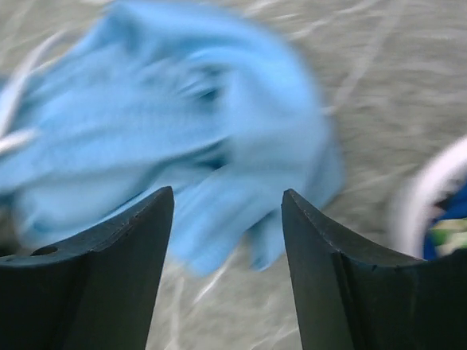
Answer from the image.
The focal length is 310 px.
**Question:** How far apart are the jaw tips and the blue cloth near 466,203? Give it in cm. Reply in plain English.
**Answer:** The separation between the fingertips and the blue cloth near 466,203 measures 19.1 cm.

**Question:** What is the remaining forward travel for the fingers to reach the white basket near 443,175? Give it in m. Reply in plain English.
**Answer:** The approach depth from the fingertips to the white basket near 443,175 is about 0.027 m.

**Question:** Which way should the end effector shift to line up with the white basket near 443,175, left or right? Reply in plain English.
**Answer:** The white basket near 443,175 is positioned to the gripper's right.

